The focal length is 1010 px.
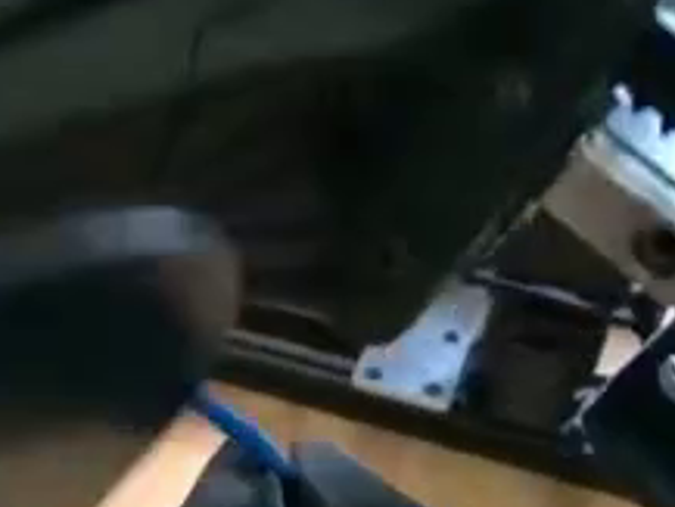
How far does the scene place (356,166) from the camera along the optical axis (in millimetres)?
129

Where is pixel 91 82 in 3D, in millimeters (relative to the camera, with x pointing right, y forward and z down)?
(-26, 102, -18)

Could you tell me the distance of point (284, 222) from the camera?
0.13m

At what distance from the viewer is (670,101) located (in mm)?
140

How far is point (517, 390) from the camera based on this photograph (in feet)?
1.66

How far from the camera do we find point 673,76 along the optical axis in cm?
13.9

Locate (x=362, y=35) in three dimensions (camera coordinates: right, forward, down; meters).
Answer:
(0.002, 0.116, -0.024)

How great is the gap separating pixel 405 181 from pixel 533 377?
15.45 inches

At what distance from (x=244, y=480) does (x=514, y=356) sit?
0.43m

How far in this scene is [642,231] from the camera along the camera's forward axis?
0.14 meters

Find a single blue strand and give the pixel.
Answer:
(237, 424)

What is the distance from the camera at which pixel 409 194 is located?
5.12 inches

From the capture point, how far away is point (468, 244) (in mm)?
132
